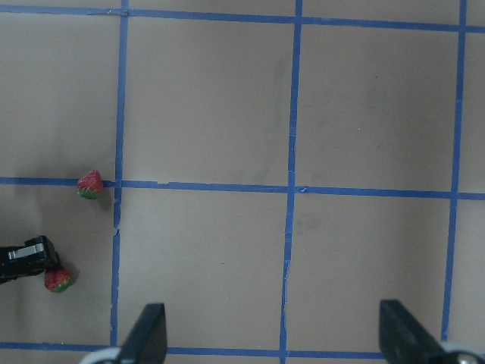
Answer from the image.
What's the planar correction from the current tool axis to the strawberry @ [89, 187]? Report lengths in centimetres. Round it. The offset is 22 centimeters to the left and 2 centimeters up.
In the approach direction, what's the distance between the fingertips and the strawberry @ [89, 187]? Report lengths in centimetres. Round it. 31 centimeters more.
